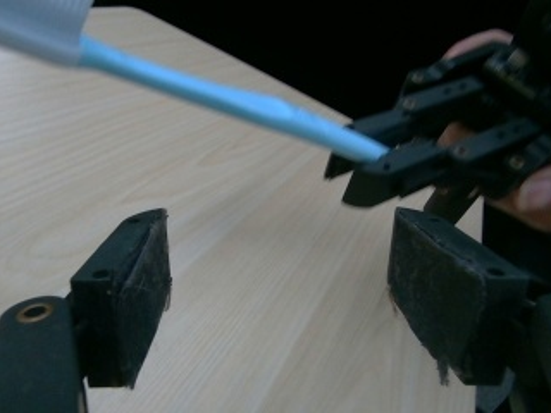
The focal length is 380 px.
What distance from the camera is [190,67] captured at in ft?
1.575

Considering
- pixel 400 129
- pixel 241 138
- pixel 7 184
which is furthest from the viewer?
pixel 241 138

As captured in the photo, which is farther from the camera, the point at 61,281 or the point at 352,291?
the point at 352,291

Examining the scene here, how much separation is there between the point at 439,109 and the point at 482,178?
1.66 inches

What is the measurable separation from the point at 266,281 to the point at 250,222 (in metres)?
0.056

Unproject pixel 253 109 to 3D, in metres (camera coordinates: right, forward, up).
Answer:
(-0.007, 0.110, 0.029)

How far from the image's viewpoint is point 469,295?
71 millimetres

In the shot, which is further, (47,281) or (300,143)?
(300,143)

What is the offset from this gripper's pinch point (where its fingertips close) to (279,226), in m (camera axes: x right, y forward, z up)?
(0.001, 0.185, -0.008)

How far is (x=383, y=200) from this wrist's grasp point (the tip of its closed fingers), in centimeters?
6.0

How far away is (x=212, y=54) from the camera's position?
54.0 centimetres

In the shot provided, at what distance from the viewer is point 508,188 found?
16.0cm

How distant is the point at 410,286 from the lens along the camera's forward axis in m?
0.091

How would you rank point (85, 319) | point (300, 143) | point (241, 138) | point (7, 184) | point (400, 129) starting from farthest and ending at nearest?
point (300, 143) → point (241, 138) → point (7, 184) → point (400, 129) → point (85, 319)

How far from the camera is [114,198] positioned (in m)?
0.258

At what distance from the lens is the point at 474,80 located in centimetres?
18.9

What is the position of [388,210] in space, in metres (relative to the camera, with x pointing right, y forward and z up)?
(0.110, 0.375, -0.004)

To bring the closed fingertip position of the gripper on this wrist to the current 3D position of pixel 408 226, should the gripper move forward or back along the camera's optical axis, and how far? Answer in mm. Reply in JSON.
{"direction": "back", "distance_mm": 22}

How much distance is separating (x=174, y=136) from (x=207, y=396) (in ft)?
0.776

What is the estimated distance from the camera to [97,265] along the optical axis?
2.62 inches

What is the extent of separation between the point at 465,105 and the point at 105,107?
30.0cm

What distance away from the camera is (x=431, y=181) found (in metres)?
0.160

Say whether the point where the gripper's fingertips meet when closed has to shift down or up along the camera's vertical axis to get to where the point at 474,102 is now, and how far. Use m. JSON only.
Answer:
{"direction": "up", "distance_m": 0.059}

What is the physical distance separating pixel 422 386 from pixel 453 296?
0.612 ft

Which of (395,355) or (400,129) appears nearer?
(400,129)

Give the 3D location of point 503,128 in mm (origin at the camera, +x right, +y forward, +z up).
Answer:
(99, 169, 34)

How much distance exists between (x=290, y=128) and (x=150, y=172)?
0.657ft
